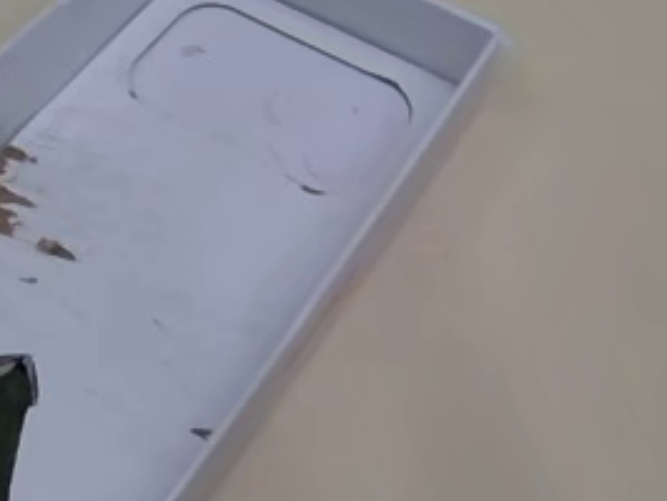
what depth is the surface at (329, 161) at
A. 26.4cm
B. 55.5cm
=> A
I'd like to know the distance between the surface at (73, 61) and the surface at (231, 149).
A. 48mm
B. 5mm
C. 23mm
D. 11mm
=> A
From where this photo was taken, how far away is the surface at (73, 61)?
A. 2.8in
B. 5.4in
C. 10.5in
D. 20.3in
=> C
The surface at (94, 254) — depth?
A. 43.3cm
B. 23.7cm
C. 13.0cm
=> B
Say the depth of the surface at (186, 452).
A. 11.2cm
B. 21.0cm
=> B
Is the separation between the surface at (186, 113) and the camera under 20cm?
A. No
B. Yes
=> A
